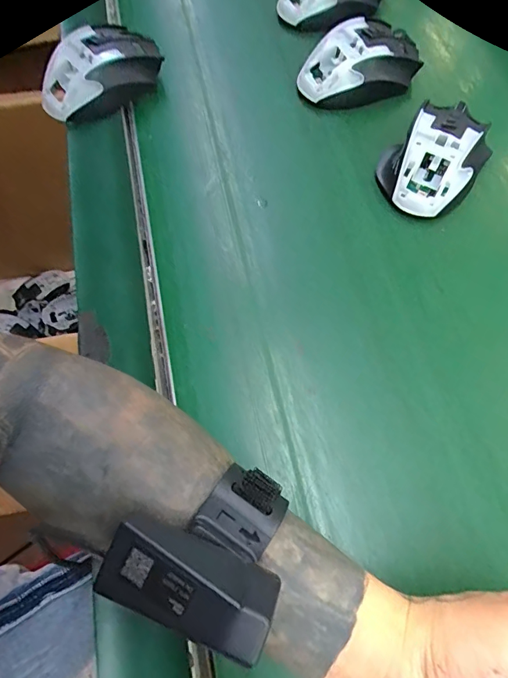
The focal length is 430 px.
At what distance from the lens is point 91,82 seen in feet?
1.251

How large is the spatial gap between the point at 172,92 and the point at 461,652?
470 millimetres

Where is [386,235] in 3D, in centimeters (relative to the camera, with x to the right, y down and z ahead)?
(10.7, -8.3, 35.1)

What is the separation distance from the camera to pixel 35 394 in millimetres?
208

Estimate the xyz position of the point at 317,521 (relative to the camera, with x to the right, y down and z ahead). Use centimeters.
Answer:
(3.9, 11.3, 26.8)

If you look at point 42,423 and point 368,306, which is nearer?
point 42,423

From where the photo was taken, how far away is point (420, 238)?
1.144 ft

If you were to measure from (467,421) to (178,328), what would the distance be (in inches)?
8.25

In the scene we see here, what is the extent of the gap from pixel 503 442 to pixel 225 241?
0.801 ft

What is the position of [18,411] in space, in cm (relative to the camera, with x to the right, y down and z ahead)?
(-11.0, 3.4, 20.3)

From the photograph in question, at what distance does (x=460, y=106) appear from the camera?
0.361 meters

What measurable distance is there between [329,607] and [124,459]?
0.375 feet

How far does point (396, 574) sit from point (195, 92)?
436mm

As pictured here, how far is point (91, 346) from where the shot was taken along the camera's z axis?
0.305 meters

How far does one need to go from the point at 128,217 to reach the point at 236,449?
0.199 meters

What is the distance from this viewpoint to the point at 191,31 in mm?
457

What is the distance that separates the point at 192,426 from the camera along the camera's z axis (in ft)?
0.759

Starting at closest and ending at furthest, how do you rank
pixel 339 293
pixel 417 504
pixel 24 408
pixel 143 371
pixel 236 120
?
pixel 24 408, pixel 417 504, pixel 143 371, pixel 339 293, pixel 236 120

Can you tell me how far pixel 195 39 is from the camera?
17.77 inches

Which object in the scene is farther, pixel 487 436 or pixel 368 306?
pixel 368 306

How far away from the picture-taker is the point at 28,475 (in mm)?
207

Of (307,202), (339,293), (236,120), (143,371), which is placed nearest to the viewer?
(143,371)

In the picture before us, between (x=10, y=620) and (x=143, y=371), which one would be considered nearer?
(x=143, y=371)
